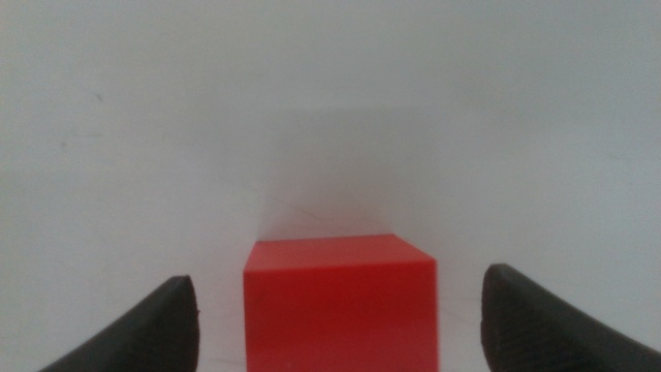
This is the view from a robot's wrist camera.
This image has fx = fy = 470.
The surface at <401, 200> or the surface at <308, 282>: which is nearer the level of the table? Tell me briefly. The surface at <401, 200> is lower.
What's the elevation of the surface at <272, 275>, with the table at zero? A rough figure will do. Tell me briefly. Its height is 0.05 m.
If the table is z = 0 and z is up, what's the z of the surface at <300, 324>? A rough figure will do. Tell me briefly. It's 0.05 m up.
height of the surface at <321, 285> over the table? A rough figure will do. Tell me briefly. Its height is 0.05 m.
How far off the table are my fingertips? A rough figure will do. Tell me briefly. The tips are 0.05 m up.
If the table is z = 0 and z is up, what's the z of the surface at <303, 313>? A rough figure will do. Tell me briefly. Its height is 0.05 m.
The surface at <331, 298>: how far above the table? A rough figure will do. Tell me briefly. It's 0.05 m up.
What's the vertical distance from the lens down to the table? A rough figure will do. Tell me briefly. The camera is at 0.17 m.
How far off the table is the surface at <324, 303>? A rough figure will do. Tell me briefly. It's 0.05 m up.
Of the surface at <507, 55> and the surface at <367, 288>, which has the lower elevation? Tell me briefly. The surface at <507, 55> is lower.
